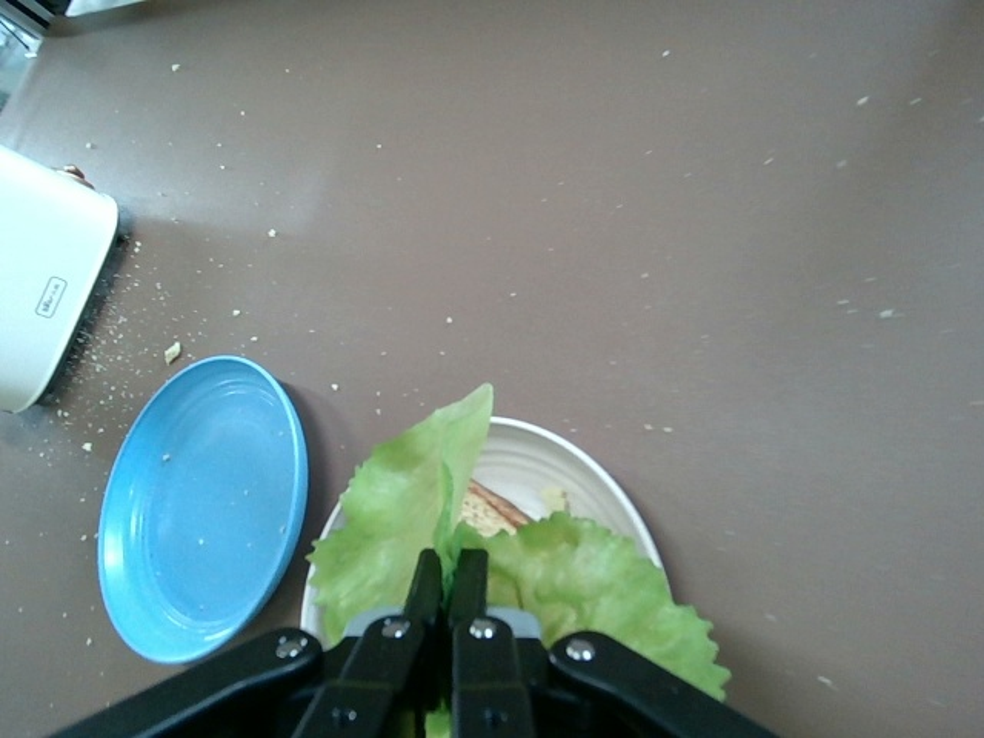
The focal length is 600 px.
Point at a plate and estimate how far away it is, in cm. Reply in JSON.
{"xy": [206, 491], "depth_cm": 41.9}
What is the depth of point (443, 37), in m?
0.45
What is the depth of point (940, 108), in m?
0.27
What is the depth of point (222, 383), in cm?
42.7
